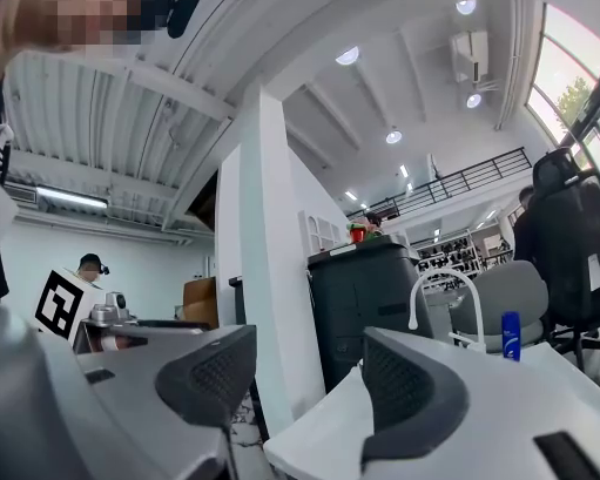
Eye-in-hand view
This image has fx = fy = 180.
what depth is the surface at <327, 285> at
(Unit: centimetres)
About 87.5 centimetres.
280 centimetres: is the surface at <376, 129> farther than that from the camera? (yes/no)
Yes.
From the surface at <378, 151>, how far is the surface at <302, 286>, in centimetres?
About 612.1 centimetres.
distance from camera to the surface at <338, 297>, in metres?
About 0.824 metres.
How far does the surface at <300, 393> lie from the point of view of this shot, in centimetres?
About 60.8 centimetres.
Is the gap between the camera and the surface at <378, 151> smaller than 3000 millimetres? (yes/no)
No.
